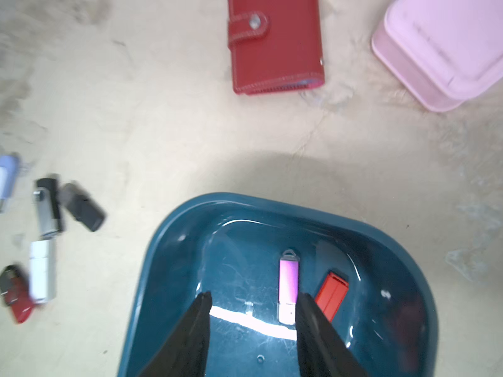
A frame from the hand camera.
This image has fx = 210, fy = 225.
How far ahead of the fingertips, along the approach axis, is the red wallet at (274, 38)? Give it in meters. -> 0.155 m.
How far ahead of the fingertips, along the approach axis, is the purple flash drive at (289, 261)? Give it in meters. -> 0.068 m.
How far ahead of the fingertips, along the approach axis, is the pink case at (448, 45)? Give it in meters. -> 0.116 m.
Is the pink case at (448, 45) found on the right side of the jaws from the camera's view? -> Yes.
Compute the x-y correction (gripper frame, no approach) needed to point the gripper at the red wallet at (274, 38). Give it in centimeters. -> Right 1.6 cm and up 11.3 cm.
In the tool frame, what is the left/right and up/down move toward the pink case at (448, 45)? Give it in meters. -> Right 0.138 m and up 0.105 m.
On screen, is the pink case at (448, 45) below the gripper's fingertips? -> No.
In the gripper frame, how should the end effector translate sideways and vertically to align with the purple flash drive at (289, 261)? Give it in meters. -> Right 0.028 m and down 0.041 m.
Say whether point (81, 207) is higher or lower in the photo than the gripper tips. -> Higher.
